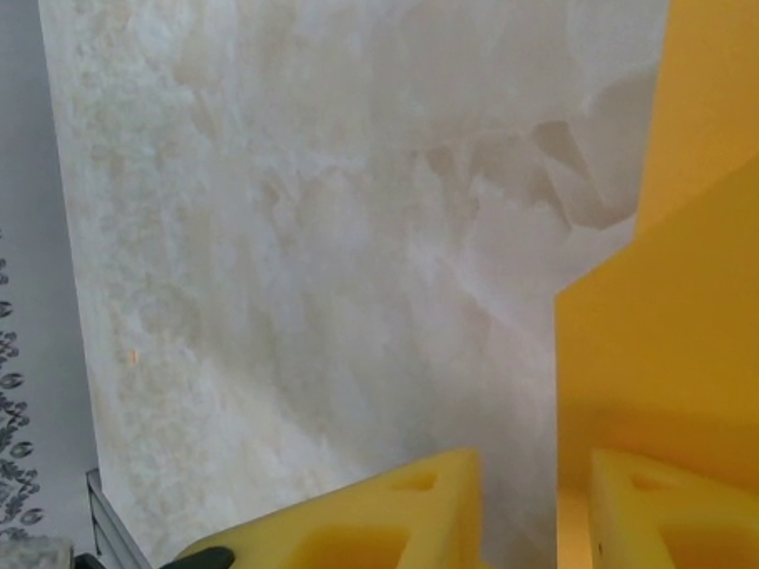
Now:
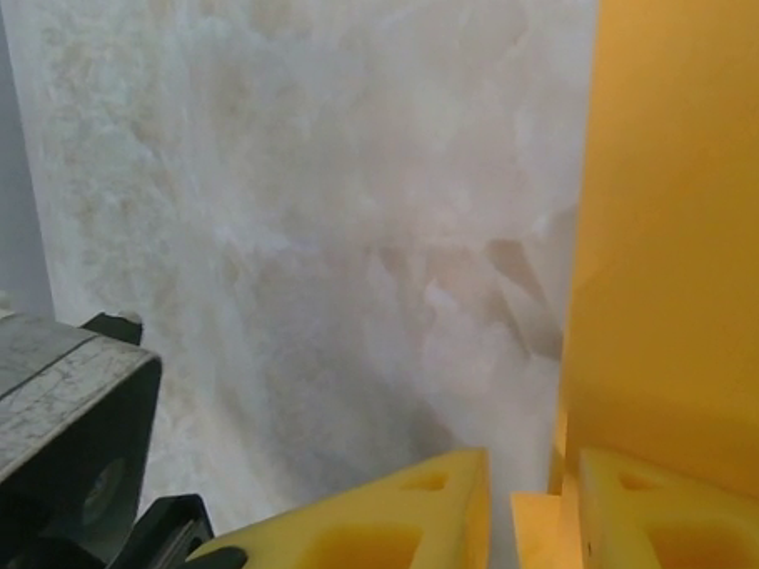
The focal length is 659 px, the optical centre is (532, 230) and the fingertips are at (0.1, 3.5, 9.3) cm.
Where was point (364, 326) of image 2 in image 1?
[407, 228]
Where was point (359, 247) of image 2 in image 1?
[405, 153]
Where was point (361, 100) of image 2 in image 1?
[414, 13]
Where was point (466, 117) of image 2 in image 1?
[517, 15]
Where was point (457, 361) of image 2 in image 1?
[500, 245]
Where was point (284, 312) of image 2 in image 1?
[324, 229]
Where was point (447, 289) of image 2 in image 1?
[493, 178]
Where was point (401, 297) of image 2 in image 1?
[446, 195]
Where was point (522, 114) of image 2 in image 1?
[573, 5]
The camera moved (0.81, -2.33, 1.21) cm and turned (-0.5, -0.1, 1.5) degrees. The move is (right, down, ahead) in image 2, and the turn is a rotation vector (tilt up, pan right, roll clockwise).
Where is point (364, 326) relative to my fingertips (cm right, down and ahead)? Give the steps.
In image 1: (407, 228)
Lens distortion: small
With the camera's turn undone = (407, 228) rotated by (0.5, 0.1, -1.5) degrees = (408, 226)
Parallax in y = 226 - 326 = -100 px
Pixels from centre = 226 - 230 = -4 px
Depth = (focal length * move down - pixels from centre * move ahead) / parallax = (659 * (-2.33) - (-4) * 1.21) / (-100) = (-1535.47 - (-4.84)) / (-100) = -1530.63 / (-100) = 15.3 cm
Right of the camera = (x - centre x) * depth / focal length = (364 - 532) * 15.3 / 659 = -3.9 cm
Down from the camera = (y - centre y) * depth / focal length = (326 - 230) * 15.3 / 659 = 2.2 cm
Offset = (right, down, depth) - fingertips = (-3.9, 2.2, 15.3) - (0.1, 3.5, 9.3) = (-4.0, -1.3, 6.0) cm
Between the fingers? no
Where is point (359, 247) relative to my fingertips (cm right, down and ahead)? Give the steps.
In image 1: (405, 153)
Lens distortion: small
With the camera's turn undone = (405, 153) rotated by (0.5, 0.1, -1.5) degrees = (404, 151)
Parallax in y = 151 - 247 = -96 px
Pixels from centre = 151 - 230 = -79 px
Depth = (focal length * move down - pixels from centre * move ahead) / parallax = (659 * (-2.33) - (-79) * 1.21) / (-96) = (-1535.47 - (-95.59)) / (-96) = -1439.88 / (-96) = 15.0 cm
Right of the camera = (x - centre x) * depth / focal length = (359 - 532) * 15.0 / 659 = -3.9 cm
Down from the camera = (y - centre y) * depth / focal length = (247 - 230) * 15.0 / 659 = 0.4 cm
Offset = (right, down, depth) - fingertips = (-3.9, 0.4, 15.0) - (0.1, 3.5, 9.3) = (-4.0, -3.1, 5.7) cm
Between the fingers? no
